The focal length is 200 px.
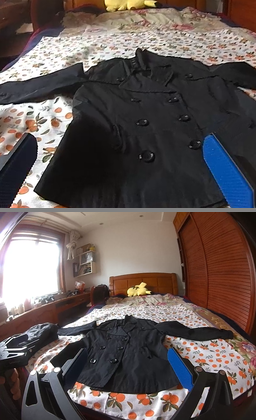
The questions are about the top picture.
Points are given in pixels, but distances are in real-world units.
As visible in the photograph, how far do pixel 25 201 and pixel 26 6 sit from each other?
2.202 meters

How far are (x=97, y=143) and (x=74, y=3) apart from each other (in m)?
1.922

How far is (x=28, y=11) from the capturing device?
1.857 meters

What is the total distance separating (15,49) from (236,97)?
139.3cm

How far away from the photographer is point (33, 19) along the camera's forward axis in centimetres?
125.6

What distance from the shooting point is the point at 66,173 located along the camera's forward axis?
0.299 m

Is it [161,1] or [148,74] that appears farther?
[161,1]

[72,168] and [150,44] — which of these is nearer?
[72,168]

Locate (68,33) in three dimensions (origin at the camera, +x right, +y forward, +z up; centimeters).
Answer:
(-42.7, 133.9, 49.7)

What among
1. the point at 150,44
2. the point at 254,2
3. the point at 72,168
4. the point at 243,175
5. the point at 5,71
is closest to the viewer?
the point at 243,175

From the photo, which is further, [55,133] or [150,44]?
[150,44]

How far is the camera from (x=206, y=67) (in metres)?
0.716

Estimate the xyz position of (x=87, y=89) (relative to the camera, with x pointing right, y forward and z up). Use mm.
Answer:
(-114, 569, 40)

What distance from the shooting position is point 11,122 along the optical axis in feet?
1.535

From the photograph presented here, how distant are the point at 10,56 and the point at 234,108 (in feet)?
4.353

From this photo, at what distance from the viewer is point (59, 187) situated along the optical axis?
27.7 centimetres

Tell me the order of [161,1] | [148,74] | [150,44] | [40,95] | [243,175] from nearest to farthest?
[243,175]
[40,95]
[148,74]
[150,44]
[161,1]

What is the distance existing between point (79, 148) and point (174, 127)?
207mm

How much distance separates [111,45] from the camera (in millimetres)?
1001

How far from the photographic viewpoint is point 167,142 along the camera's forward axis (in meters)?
0.399

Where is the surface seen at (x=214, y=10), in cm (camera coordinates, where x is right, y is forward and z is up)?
(103.9, 205.9, 107.2)

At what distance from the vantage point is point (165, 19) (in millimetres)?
1569

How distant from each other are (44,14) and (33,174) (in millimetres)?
1398
